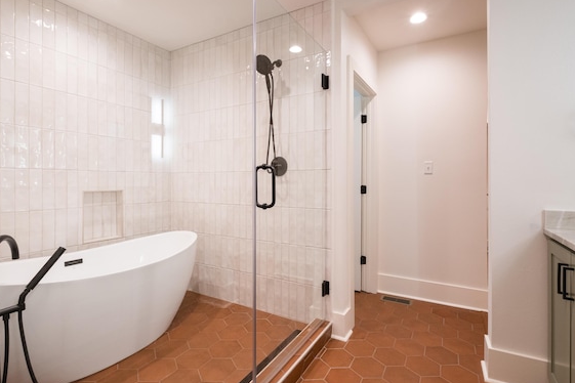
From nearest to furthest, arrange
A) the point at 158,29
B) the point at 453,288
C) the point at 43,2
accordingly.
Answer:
the point at 43,2 < the point at 158,29 < the point at 453,288

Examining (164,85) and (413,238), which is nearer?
(164,85)

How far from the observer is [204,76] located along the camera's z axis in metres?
2.05

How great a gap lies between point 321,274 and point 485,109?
207 cm

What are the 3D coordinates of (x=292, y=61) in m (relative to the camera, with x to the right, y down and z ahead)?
(0.04, -0.91, 1.93)

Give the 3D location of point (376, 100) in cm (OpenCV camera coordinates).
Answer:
(94, -95, 285)

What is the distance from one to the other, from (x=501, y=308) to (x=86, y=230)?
2.54m

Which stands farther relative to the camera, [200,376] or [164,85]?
[164,85]

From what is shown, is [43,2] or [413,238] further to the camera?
[413,238]

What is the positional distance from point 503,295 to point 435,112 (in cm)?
174

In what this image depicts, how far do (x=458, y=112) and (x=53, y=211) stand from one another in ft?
10.3

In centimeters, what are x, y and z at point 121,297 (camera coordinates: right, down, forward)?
(-95, 61, 163)

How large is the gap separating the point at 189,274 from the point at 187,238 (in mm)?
270

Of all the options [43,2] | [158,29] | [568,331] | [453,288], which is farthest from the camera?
[453,288]

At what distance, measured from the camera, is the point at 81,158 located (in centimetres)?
176

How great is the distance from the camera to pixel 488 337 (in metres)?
1.66

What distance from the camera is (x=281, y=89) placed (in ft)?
6.31

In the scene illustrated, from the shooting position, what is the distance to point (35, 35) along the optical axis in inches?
56.6

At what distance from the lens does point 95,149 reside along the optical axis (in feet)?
6.03

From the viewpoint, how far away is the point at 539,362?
1499mm

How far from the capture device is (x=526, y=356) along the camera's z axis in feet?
5.01

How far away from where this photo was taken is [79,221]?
1.72 m

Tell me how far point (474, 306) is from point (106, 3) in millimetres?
3669
